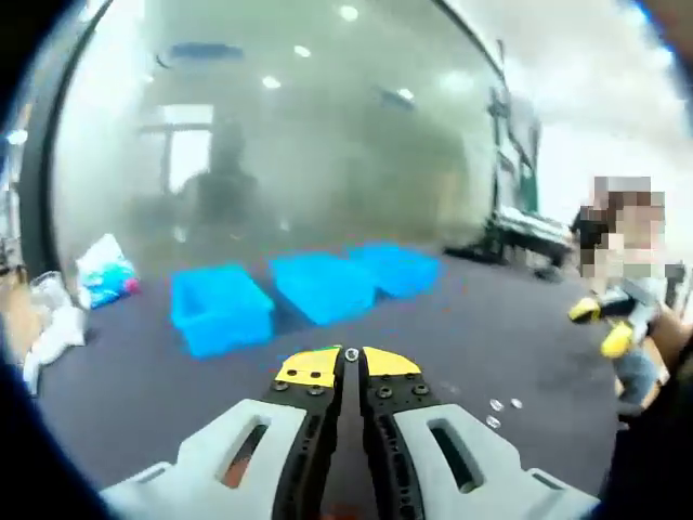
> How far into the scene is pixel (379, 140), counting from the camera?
0.662 metres
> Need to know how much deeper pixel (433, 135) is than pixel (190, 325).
0.630 metres
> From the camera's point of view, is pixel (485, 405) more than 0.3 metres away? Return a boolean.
false
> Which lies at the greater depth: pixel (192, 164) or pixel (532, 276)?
pixel (532, 276)
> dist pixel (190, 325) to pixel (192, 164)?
0.361 metres
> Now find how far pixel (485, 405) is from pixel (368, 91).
0.783 metres
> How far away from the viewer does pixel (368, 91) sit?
0.588 metres
